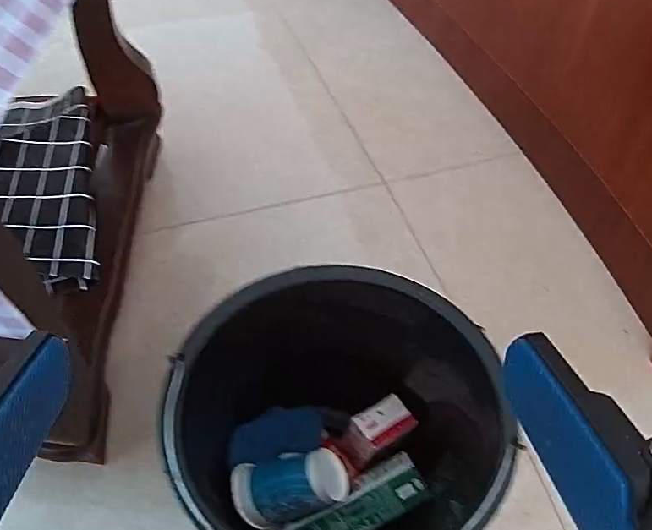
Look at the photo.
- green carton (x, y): x=357, y=512
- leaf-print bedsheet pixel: Can't see any leaf-print bedsheet.
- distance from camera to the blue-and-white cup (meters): 0.422
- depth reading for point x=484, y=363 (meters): 0.368
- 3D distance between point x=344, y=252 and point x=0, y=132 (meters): 0.517
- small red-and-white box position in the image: x=382, y=423
